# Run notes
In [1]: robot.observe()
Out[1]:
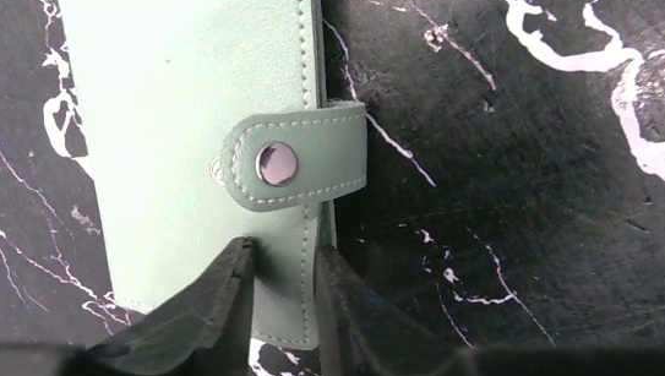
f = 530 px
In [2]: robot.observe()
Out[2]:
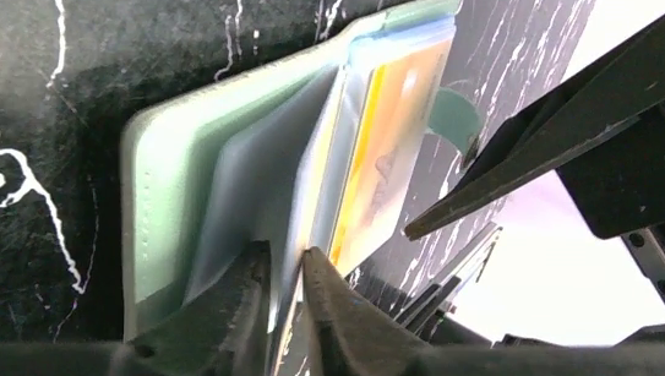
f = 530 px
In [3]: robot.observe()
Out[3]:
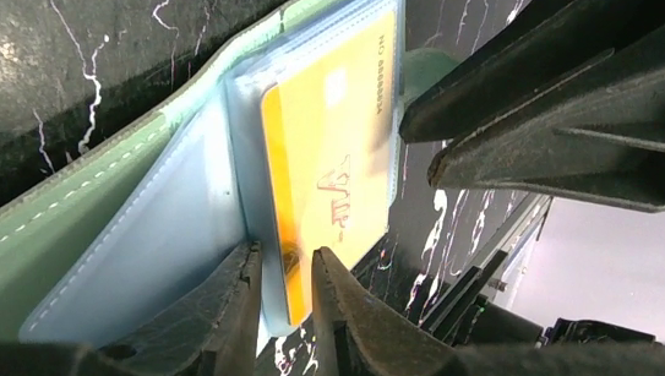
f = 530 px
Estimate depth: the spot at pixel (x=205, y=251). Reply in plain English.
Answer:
The camera is 12.2 centimeters from the spot at pixel (x=205, y=251).
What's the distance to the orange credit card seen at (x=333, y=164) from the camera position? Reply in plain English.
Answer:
Around 14.9 centimeters.
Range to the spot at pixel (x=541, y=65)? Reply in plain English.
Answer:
Depth: 16.5 centimeters.
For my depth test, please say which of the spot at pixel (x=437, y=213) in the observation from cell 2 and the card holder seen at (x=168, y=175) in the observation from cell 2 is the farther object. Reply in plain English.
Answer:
The spot at pixel (x=437, y=213) in the observation from cell 2, I'd say.
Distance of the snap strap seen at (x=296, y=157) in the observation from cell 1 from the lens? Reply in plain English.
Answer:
Somewhere near 11.9 centimeters.
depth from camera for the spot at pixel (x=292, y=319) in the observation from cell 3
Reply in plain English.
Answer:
It's about 16.2 centimeters away.
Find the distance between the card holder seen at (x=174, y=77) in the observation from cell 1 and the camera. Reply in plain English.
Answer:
Depth: 13.2 centimeters.
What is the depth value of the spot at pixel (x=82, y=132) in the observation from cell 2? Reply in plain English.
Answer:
I'd estimate 8.5 centimeters.
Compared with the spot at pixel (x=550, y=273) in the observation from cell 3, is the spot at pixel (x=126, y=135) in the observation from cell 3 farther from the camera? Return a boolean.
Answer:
false
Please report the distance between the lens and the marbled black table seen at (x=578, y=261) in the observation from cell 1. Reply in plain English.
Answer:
14.4 centimeters or so.
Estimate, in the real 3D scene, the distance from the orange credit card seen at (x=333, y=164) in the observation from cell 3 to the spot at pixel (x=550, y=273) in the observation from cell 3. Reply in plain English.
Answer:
It comes to 67.0 centimeters.
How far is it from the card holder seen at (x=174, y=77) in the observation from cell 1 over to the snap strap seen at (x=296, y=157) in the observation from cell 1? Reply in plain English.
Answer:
It's about 4.1 centimeters.
